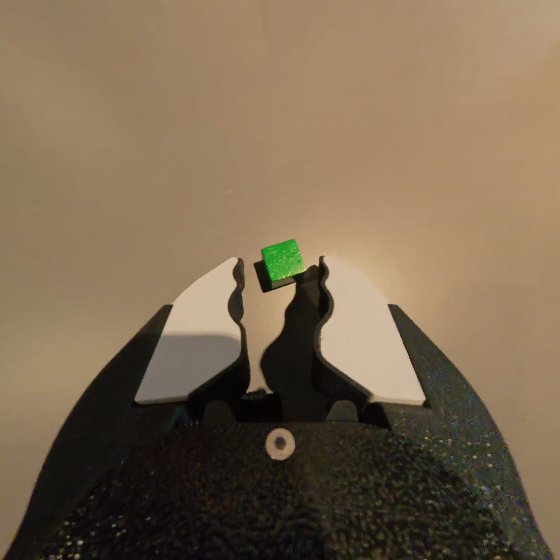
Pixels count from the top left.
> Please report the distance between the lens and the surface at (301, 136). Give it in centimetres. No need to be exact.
17 centimetres
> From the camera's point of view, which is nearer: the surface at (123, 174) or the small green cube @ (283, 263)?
the small green cube @ (283, 263)
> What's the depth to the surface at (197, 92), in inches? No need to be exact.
7 inches
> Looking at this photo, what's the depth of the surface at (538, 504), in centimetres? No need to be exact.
13 centimetres
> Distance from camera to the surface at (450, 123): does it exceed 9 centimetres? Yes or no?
yes
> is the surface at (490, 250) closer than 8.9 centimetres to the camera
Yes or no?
no
